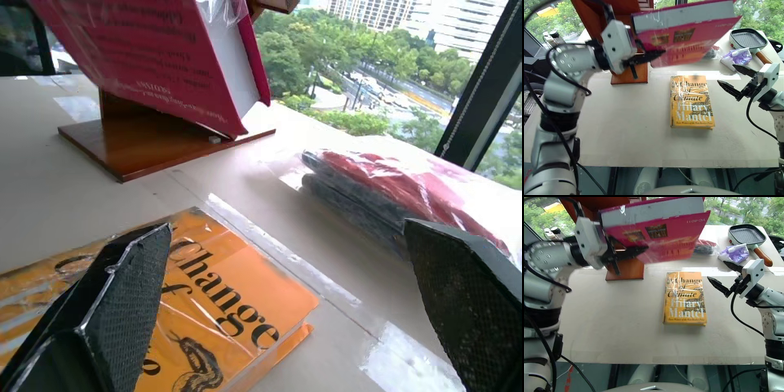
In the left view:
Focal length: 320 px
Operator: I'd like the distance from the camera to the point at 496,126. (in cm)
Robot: 56 cm
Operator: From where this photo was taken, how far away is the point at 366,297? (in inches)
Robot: 10 in
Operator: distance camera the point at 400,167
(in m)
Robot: 0.32 m
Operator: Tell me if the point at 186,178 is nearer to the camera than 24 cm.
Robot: nope
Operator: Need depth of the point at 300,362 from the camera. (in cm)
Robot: 20 cm
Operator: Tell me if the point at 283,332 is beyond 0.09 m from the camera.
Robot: yep
